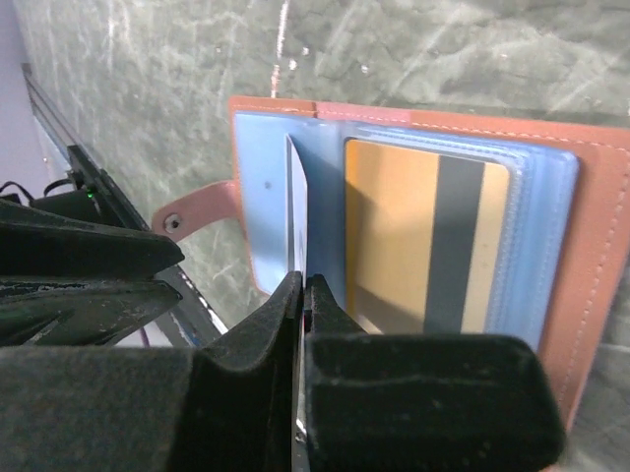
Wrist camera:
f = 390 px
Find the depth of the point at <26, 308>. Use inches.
5.3 in
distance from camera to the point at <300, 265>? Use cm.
16.5 cm
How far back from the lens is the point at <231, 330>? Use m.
0.089 m
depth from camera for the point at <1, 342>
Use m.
0.142 m
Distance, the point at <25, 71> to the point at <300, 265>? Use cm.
59.0 cm
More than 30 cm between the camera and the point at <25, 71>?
yep
